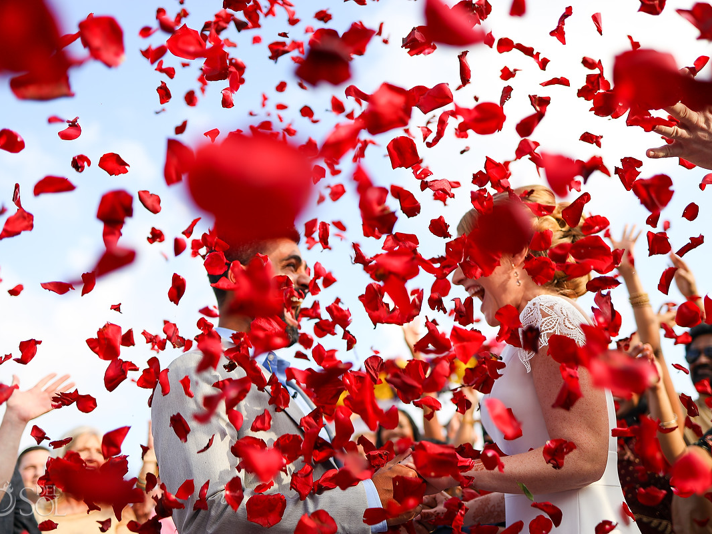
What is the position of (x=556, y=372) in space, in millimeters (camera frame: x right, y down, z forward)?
(593, 313, 1819)

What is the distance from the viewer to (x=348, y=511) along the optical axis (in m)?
1.83

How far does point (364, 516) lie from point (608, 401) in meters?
0.85

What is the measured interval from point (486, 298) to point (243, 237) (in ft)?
3.38

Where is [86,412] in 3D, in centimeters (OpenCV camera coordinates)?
(-95, 51, 221)

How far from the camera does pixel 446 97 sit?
1.89 meters

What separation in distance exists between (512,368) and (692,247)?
32.2 inches

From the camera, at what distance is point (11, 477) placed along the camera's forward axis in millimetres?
2915

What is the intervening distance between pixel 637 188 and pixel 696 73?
14.8 inches

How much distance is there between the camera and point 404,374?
1.68 m

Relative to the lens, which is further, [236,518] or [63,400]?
[63,400]

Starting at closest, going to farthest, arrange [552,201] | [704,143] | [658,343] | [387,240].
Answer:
[704,143], [387,240], [552,201], [658,343]

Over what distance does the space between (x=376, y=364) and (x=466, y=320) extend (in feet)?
1.76

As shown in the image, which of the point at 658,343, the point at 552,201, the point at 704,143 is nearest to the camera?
the point at 704,143

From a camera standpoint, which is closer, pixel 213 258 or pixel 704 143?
pixel 704 143

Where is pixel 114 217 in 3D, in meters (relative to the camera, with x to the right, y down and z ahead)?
(-0.75, -0.15, 1.94)

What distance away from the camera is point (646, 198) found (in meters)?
1.96

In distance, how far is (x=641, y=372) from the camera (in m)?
1.20

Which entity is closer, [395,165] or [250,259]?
[395,165]

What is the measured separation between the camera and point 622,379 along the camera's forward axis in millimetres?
1237

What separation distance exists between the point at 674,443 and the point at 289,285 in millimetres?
1987

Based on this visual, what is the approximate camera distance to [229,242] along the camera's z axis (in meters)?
2.62

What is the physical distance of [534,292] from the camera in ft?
7.51
